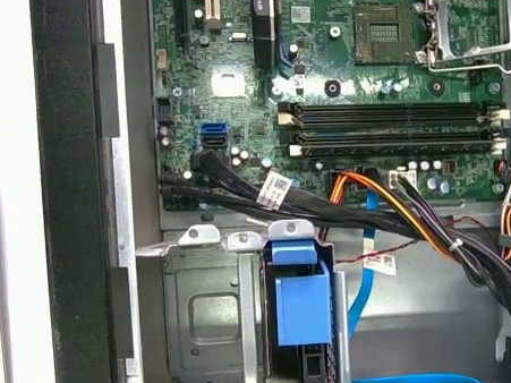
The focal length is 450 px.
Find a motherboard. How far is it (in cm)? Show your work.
Location: (291, 70)
Edges: (155, 81), (501, 81)
Apparent span = 501 − 155 = 346 px
True span ≈ 24.3 cm
Depth = focal length × true span ÷ apparent span = 450 × 24.3 ÷ 346 = 31.6 cm
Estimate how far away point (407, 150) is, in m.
0.308
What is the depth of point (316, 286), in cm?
17.2
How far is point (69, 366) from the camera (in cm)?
14.8
